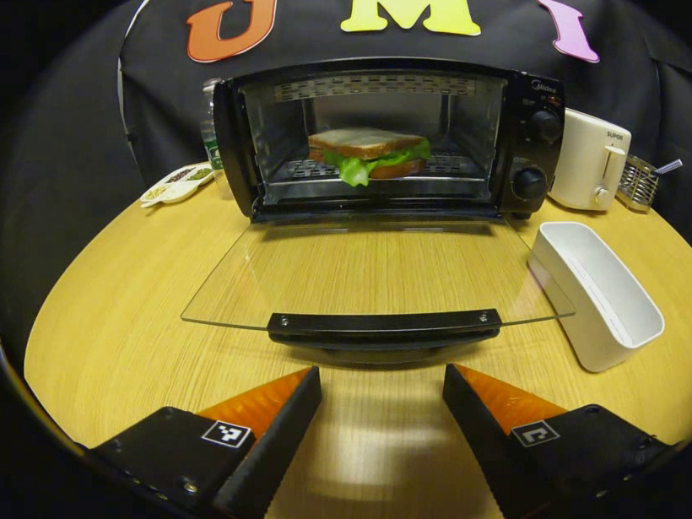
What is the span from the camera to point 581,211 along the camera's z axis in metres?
0.262

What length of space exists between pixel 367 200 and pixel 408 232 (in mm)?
56

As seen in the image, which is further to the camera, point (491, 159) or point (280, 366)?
point (491, 159)

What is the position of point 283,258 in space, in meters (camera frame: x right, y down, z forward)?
(-0.062, -0.001, 0.260)

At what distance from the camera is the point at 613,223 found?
23.3cm

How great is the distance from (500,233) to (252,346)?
0.260m

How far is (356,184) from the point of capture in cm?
25.8

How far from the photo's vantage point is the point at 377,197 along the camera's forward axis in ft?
0.856

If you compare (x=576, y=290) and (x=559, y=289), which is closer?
(x=576, y=290)

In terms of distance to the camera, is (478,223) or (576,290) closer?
(576,290)

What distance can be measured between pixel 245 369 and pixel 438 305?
153mm

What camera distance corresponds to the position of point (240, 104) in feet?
0.660

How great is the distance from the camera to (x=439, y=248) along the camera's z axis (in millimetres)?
242

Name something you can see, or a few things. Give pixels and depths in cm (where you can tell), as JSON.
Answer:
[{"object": "white toaster", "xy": [591, 159], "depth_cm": 20.0}, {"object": "white rectangular tray", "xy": [596, 294]}, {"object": "water bottle", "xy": [209, 128]}, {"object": "black electric oven", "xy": [389, 141], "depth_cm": 24.5}, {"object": "divided dish", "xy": [179, 185], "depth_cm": 42.0}, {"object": "wire utensil rack", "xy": [642, 185]}]

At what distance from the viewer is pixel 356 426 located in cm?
13.1

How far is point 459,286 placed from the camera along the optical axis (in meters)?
0.202

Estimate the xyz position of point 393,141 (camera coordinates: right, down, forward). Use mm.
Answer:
(44, -136, 244)

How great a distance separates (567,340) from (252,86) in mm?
355
